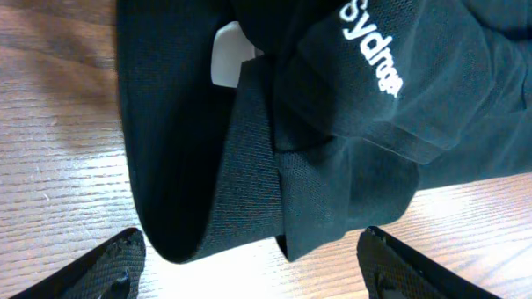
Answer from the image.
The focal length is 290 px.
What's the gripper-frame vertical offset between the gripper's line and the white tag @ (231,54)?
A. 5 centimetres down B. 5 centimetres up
B.
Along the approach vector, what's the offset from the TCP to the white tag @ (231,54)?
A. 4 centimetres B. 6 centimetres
B.
